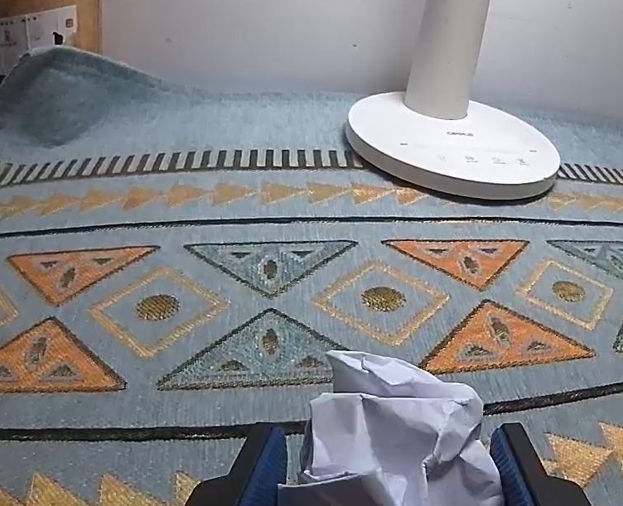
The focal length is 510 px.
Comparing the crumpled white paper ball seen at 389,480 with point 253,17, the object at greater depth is point 253,17.
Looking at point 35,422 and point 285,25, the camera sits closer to point 35,422.
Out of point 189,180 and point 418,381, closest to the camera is point 418,381.
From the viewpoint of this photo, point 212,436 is 16.2 centimetres away.
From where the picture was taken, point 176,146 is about 33.5 centimetres away.
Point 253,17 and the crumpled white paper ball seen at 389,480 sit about 37.5 centimetres from each other.
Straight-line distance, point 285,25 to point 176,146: 13.9 centimetres.
